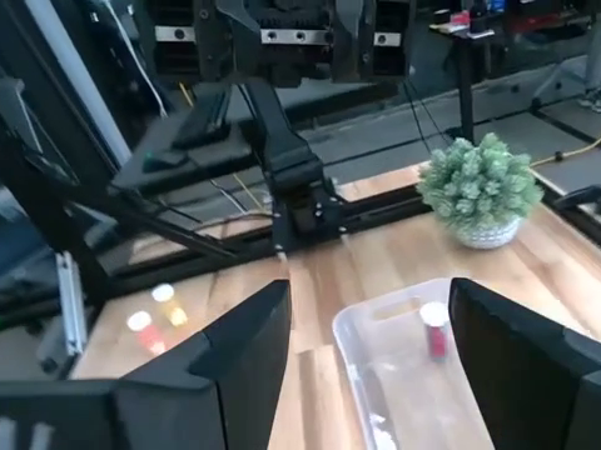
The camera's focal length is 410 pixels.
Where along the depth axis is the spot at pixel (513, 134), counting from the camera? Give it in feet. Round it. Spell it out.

nine feet

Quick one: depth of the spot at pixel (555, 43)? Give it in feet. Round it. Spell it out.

ten feet

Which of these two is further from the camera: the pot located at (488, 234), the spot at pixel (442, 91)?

the spot at pixel (442, 91)

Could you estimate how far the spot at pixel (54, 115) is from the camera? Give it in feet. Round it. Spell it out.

ten feet

